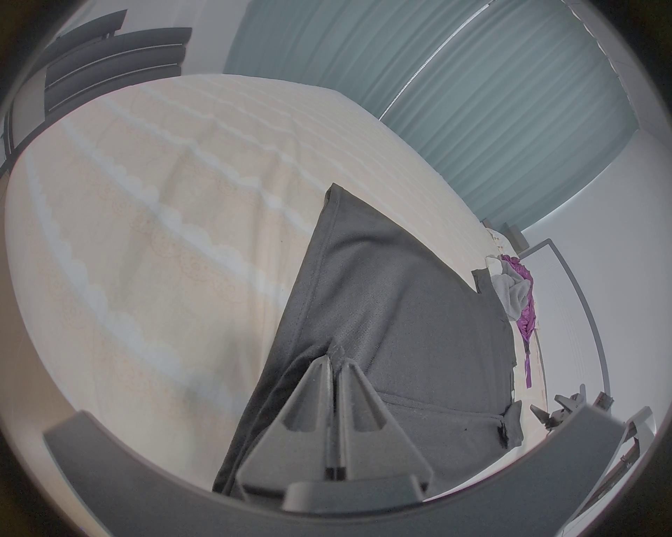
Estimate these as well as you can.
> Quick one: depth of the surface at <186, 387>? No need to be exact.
Estimated at 3 inches.
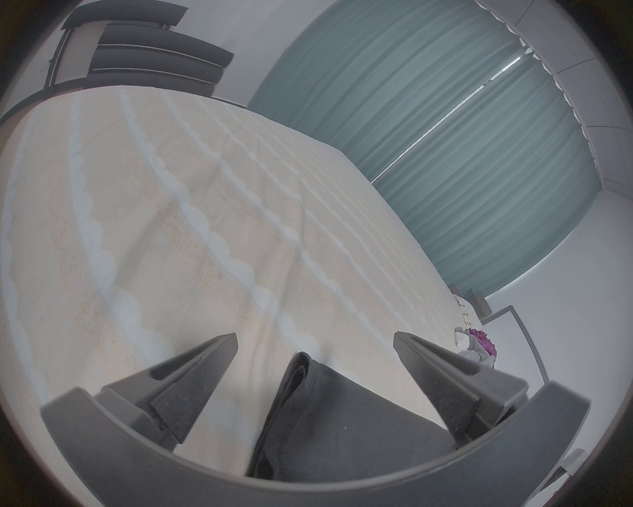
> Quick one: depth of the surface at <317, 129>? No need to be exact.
Estimated at 57 inches.
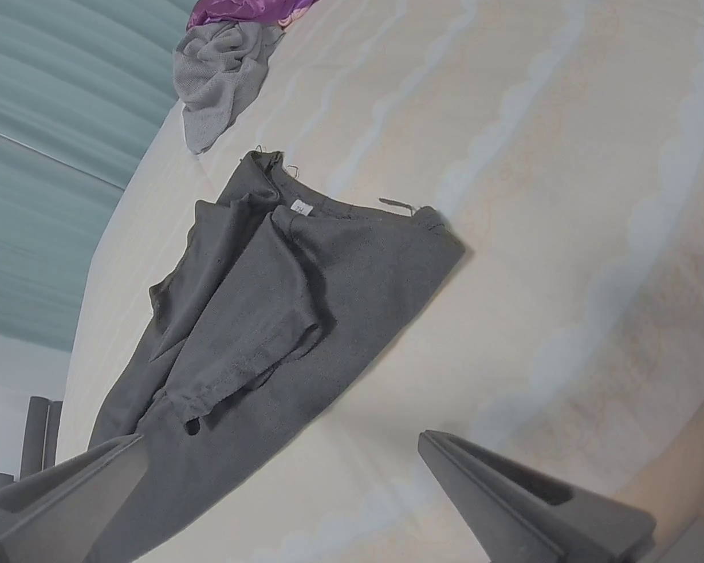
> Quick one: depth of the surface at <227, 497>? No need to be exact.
Estimated at 6 inches.
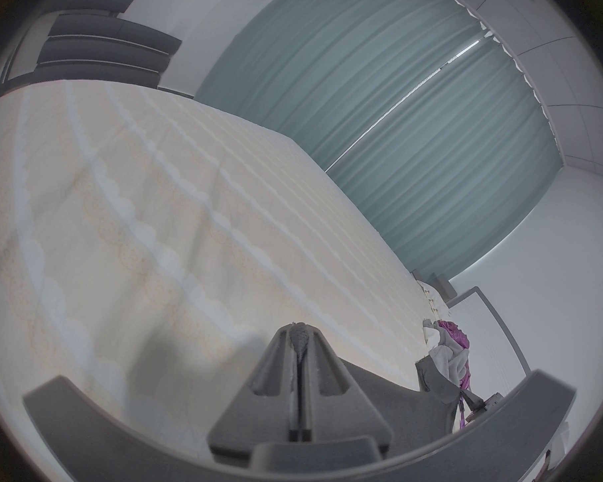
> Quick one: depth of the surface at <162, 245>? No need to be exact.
Estimated at 4 inches.
